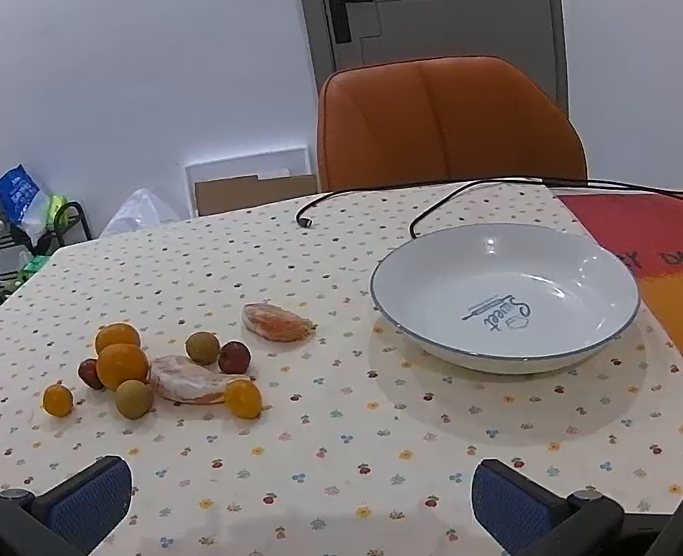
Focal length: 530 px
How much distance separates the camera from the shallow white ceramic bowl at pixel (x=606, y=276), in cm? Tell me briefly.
It's about 38.0cm away.

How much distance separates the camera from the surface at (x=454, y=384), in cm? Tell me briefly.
It's about 33.7cm away.

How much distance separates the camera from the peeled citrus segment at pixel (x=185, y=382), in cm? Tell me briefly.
It's about 34.3cm away.

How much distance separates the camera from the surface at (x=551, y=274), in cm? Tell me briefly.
It's about 42.1cm away.

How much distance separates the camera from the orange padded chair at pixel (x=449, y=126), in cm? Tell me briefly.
It's about 83.4cm away.

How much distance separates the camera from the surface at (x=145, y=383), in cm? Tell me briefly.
It's about 36.2cm away.

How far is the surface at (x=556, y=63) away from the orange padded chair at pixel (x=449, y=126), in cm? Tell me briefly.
Somewhere around 110.5cm.

